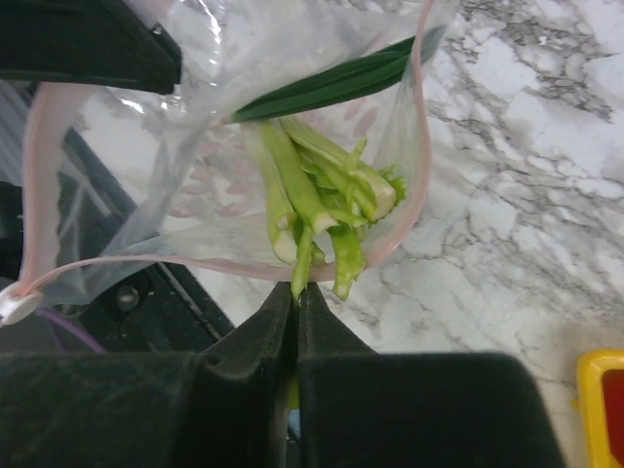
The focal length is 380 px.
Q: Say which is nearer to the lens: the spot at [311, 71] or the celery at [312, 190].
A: The nearer one is the celery at [312, 190].
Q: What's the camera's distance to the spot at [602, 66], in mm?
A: 317mm.
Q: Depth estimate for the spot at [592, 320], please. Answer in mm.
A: It's 309mm away.
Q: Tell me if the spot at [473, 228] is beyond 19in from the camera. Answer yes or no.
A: no
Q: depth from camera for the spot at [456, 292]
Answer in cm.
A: I'd say 34.2cm.
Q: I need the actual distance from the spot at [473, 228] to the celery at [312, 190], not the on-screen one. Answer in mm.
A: roughly 226mm
